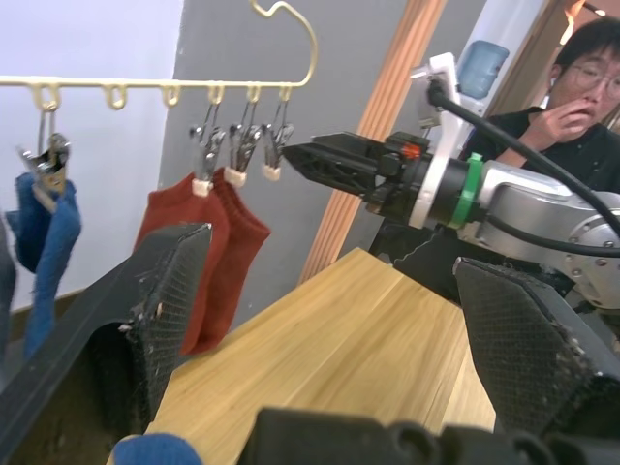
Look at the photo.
Query: I need the actual distance from the surface at [308, 376] to the surface at [103, 420], not the on-screen one.
Result: 16.9 in
Query: Could you work out the distance between the person near [581, 77] and the surface at [578, 390]?
Result: 41.2 in
Query: Need to know if the surface at [573, 398] is further from the camera than the person near [581, 77]. (Y/N)
Result: N
Query: ok so the surface at [125, 296] and the surface at [308, 376], which one is further away from the camera in this shot
Result: the surface at [308, 376]
Query: What distance is the surface at [103, 420] from the camera at?
Result: 2.5 in
